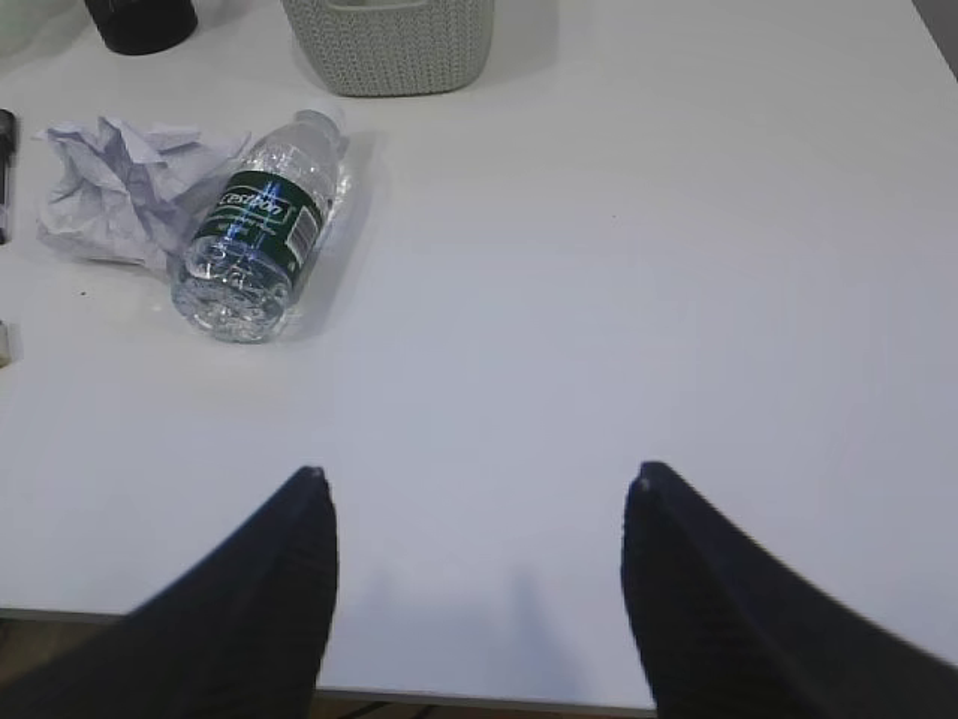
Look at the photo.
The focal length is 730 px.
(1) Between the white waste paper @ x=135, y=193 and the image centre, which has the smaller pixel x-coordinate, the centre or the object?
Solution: The object.
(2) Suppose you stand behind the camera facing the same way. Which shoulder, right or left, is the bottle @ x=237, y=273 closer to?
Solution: Left.
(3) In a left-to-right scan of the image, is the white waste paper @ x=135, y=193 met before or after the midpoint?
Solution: Before.
